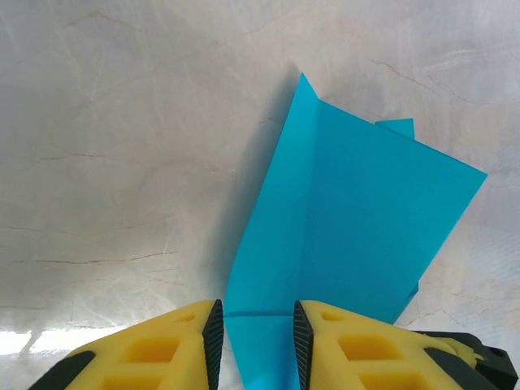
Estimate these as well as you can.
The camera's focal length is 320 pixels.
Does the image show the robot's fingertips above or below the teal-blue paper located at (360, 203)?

In the image, the robot's fingertips are below the teal-blue paper located at (360, 203).

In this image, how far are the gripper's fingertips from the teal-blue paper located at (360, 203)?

It's 7.4 centimetres.

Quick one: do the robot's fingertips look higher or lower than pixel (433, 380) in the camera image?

The robot's fingertips are higher in the camera image.

